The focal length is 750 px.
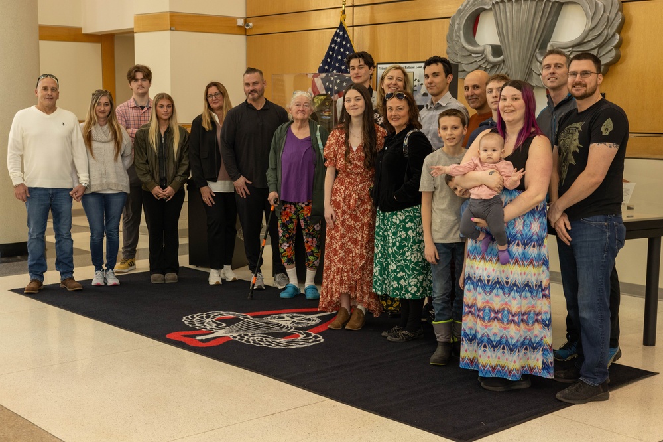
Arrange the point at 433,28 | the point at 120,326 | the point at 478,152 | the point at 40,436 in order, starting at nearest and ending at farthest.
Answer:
the point at 40,436 < the point at 478,152 < the point at 120,326 < the point at 433,28

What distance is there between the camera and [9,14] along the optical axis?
754 cm

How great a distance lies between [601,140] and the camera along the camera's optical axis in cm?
364

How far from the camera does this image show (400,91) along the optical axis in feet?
15.4

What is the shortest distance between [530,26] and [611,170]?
138 inches

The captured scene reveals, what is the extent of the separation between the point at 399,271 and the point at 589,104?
153 cm

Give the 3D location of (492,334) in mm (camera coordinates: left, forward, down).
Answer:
(-821, 3818, 575)

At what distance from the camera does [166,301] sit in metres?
5.90

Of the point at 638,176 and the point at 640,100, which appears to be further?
the point at 640,100

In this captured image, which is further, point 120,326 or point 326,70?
point 326,70

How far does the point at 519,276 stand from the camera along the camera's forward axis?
3760 mm

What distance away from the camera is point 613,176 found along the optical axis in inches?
148

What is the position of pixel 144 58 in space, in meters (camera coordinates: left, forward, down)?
(2.55, 10.23, -2.22)

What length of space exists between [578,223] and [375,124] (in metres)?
1.74

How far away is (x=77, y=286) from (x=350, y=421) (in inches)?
139

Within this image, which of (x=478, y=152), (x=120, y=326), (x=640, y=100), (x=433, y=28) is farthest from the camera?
(x=433, y=28)

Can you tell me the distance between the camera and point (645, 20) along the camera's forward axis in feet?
20.5

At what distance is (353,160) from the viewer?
5.05 metres

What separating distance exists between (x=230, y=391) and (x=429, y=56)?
5.24 meters

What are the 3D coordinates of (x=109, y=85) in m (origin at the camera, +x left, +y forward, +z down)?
(3.84, 13.01, -2.35)

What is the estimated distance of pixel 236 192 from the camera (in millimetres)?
6402

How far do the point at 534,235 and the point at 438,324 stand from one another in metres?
0.90

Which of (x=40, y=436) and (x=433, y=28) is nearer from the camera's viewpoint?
(x=40, y=436)
